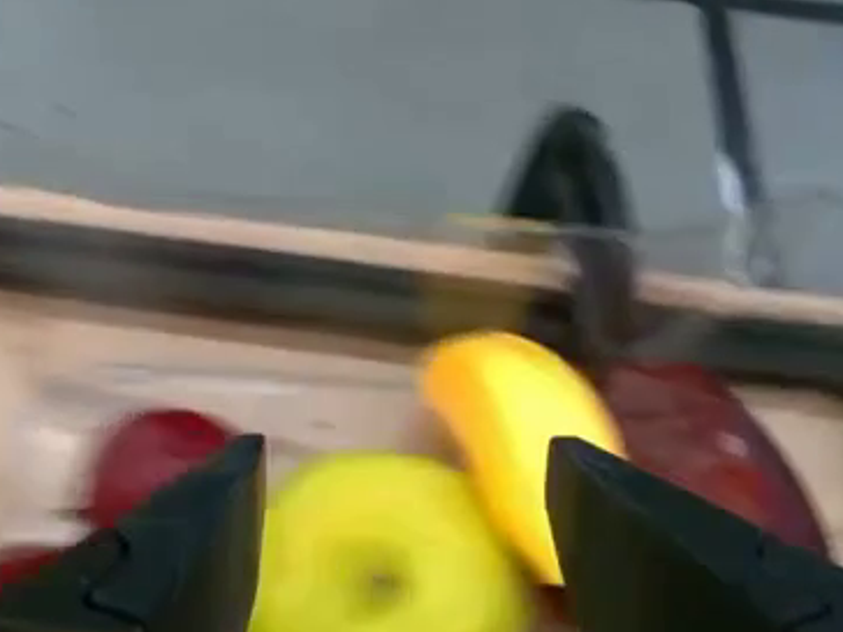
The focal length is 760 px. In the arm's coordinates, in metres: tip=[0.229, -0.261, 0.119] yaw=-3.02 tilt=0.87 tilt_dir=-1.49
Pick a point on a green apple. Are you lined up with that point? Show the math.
Green apple: pixel (371, 589)
Going straight down, the gripper lands at: (370, 561)
Offset right in the picture ≈ 0.000 m
Offset up in the picture ≈ -0.005 m
Picture right, in the arm's axes = (cos(yaw), sin(yaw)) = (cos(-3.02), sin(-3.02)) = (-0.993, -0.121)
Picture up, in the arm's axes = (-sin(yaw), cos(yaw)) = (0.121, -0.993)
Move = offset right × picture right + offset up × picture up = 0.000 × (-0.993, -0.121) + (-0.005) × (0.121, -0.993) = (-0.001, 0.005) m
Goal = tip + move = (0.229, -0.261) + (-0.001, 0.005) = (0.228, -0.256) m
Length of the move = √((-0.001)² + 0.005²) = 0.005 m
Lined up (within 0.02 m)? 0.005 < 0.02, so yes
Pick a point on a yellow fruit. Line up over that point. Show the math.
Yellow fruit: pixel (515, 438)
Going straight down, the gripper lands at: (370, 561)
Offset right in the picture ≈ 0.034 m
Offset up in the picture ≈ 0.027 m
Picture right, in the arm's axes = (cos(yaw), sin(yaw)) = (cos(-3.02), sin(-3.02)) = (-0.993, -0.121)
Picture up, in the arm's axes = (-sin(yaw), cos(yaw)) = (0.121, -0.993)
Move = offset right × picture right + offset up × picture up = 0.034 × (-0.993, -0.121) + 0.027 × (0.121, -0.993) = (-0.030, -0.031) m
Goal = tip + move = (0.229, -0.261) + (-0.030, -0.031) = (0.199, -0.292) m
Length of the move = √((-0.030)² + (-0.031)²) = 0.043 m
Lined up already (within 0.02 m)? 0.043 ≥ 0.02, so no
